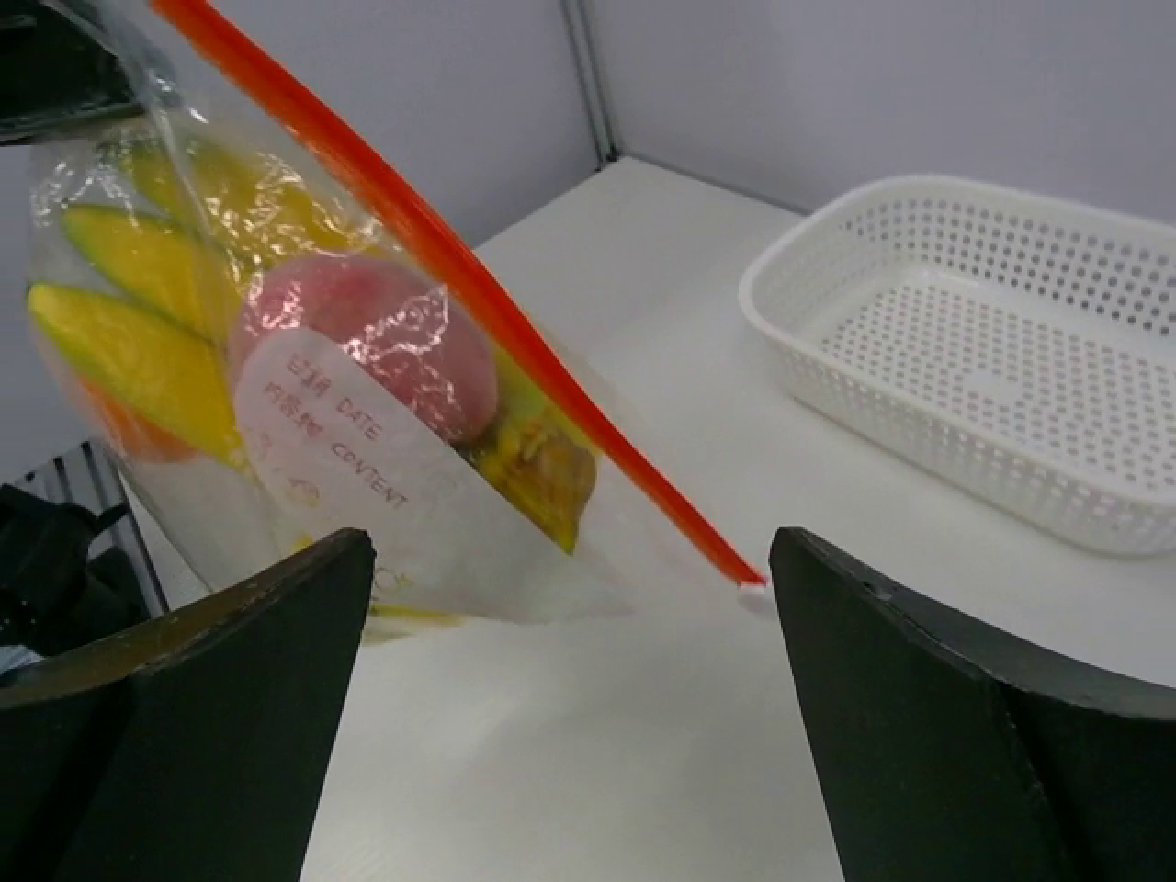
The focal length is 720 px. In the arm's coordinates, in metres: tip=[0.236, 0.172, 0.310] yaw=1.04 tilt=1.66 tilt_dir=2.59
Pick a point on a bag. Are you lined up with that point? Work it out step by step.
Bag: pixel (296, 359)
Spot straight below the gripper: below the image
Gap right in the image: about -0.067 m
Gap up in the image: about 0.053 m
Image right, in the arm's axes = (cos(yaw), sin(yaw)) = (cos(1.04), sin(1.04)) = (0.506, 0.862)
Image up, in the arm's axes = (-sin(yaw), cos(yaw)) = (-0.862, 0.506)
Move = gap right * image right + gap up * image up = -0.067 * (0.506, 0.862) + 0.053 * (-0.862, 0.506) = (-0.080, -0.031) m
Target = tip + move = (0.236, 0.172) + (-0.080, -0.031) = (0.156, 0.141) m
Length of the move = sqrt((-0.080)^2 + (-0.031)^2) = 0.086 m
Lined up (within 0.02 m)? 0.086 >= 0.02, so no
